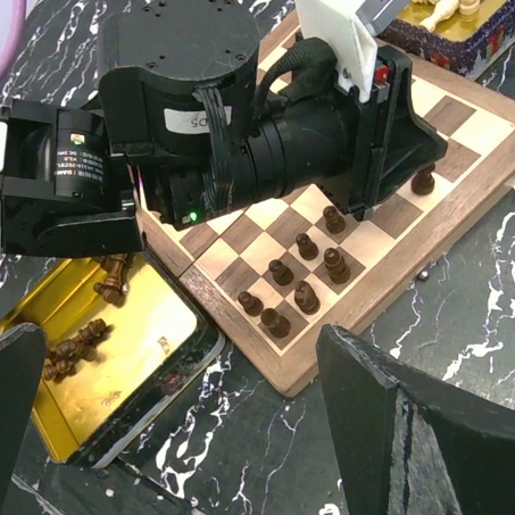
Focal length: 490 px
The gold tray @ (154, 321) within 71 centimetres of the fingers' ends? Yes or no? yes
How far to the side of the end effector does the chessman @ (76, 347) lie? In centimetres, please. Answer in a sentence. Lining my fingers up with the chessman @ (76, 347) takes a sideways move of 11.0 centimetres to the left.
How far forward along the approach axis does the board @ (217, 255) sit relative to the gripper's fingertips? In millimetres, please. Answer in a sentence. To be level with the board @ (217, 255), the gripper must still advance 215 millimetres.
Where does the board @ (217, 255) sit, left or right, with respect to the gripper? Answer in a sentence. The side of the gripper that the board @ (217, 255) is on is the right.
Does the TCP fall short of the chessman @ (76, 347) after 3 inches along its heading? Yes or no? yes
